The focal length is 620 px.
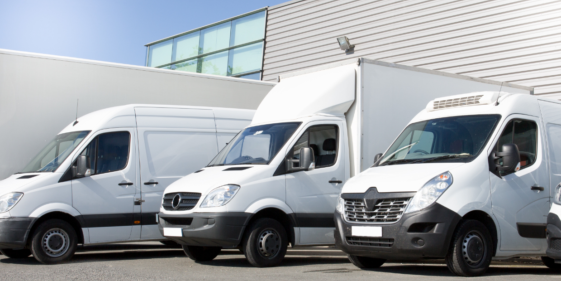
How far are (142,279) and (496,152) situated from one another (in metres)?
4.39

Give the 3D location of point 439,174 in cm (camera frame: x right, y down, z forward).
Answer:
(179, 39, 701)

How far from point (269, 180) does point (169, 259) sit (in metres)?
2.42

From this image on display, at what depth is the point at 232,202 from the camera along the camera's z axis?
8.13m

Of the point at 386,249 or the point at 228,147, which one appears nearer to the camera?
the point at 386,249

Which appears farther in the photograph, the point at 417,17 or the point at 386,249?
the point at 417,17

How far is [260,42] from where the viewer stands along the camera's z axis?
20855 millimetres

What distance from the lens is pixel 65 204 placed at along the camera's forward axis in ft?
30.4

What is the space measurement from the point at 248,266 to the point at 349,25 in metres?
11.4

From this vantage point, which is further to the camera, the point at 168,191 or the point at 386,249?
the point at 168,191

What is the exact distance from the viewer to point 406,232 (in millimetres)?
6917

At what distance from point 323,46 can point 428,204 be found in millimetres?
12713

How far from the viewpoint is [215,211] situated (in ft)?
26.6

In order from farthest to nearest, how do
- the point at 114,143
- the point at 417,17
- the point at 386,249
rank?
the point at 417,17 > the point at 114,143 > the point at 386,249

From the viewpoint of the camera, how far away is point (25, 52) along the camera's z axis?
434 inches

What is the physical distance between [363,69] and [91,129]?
4.32 metres

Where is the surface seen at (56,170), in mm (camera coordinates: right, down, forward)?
(-3344, 450, 9383)

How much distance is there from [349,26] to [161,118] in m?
9.47

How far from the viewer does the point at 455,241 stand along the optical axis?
274 inches

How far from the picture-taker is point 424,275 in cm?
746

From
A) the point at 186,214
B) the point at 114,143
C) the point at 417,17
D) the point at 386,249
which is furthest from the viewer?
the point at 417,17

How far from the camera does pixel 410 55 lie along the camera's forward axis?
16819 millimetres

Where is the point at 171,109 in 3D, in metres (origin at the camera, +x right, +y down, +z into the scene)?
(-1.85, -0.53, 10.67)
